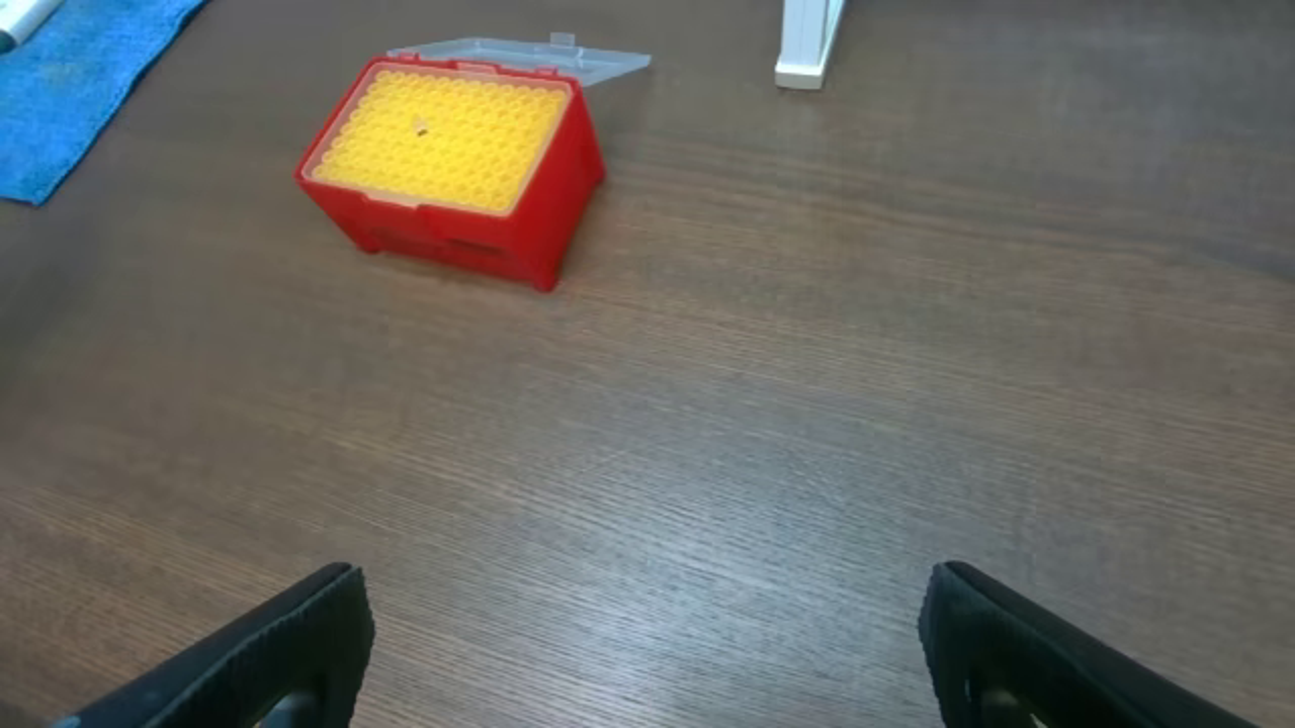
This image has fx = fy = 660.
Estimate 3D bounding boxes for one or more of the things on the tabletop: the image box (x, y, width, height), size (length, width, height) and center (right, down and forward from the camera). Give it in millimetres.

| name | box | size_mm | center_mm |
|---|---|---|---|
| red pipette tip box | [293, 57, 312, 234] | [124, 87, 58] | [-94, -95, 336] |

